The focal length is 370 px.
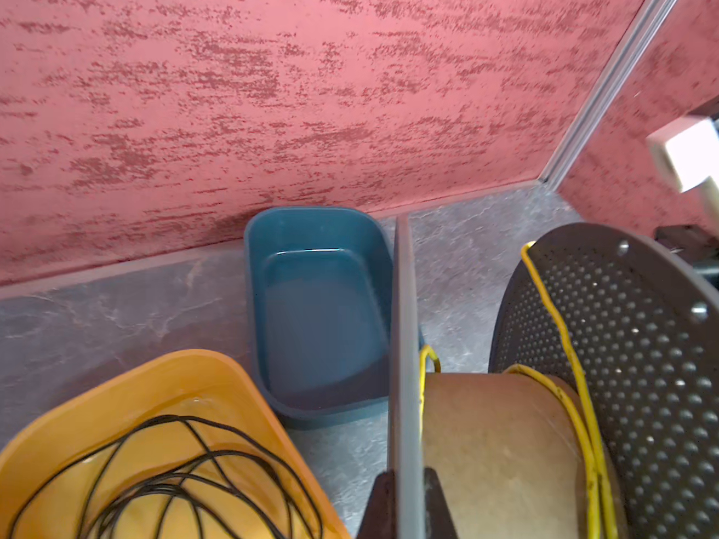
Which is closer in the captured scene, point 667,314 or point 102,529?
point 667,314

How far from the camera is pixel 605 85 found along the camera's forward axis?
25.26 inches

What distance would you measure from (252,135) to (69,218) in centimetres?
19.6

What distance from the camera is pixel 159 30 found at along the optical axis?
12.92 inches

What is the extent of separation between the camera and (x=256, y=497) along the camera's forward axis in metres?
0.321

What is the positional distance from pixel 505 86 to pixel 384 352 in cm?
41.6

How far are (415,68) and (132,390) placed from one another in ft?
1.405

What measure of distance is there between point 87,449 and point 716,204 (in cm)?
45.6

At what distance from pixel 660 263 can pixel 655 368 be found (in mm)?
25

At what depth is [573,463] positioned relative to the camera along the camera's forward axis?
0.326 ft

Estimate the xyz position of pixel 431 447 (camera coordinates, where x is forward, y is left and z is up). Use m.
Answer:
(0.103, -0.021, -0.048)

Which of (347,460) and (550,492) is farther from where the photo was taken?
(347,460)

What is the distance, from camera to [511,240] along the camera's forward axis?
0.608 meters

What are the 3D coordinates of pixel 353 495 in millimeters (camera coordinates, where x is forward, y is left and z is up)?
(336, 3, -194)

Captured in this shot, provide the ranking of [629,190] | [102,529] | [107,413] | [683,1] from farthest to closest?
[629,190], [683,1], [107,413], [102,529]

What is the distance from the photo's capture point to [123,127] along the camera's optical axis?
1.213 feet

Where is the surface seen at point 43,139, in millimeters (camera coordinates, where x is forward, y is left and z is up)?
(352, 264, 103)

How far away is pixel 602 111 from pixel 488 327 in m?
0.501

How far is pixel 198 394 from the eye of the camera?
14.06 inches

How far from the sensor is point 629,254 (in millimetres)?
95

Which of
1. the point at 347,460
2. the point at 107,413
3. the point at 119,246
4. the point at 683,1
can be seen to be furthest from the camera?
the point at 683,1

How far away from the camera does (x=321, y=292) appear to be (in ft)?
1.533

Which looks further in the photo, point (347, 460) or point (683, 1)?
point (683, 1)
